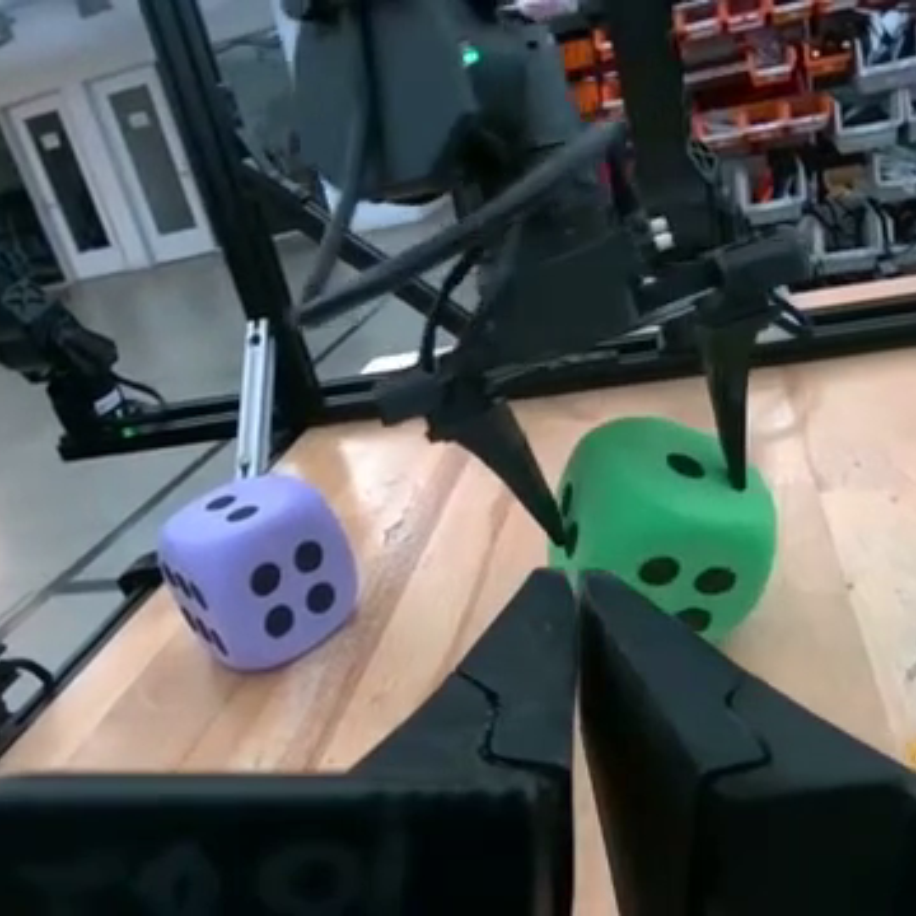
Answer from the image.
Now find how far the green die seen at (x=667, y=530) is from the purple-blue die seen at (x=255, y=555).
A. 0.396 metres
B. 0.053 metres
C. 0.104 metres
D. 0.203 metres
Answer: D
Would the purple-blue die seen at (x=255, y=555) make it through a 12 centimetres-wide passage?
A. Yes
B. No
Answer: A
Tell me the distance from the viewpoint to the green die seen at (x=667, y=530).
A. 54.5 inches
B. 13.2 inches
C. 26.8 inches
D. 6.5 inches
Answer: B
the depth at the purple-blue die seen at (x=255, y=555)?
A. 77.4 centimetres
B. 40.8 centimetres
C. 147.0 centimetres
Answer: B
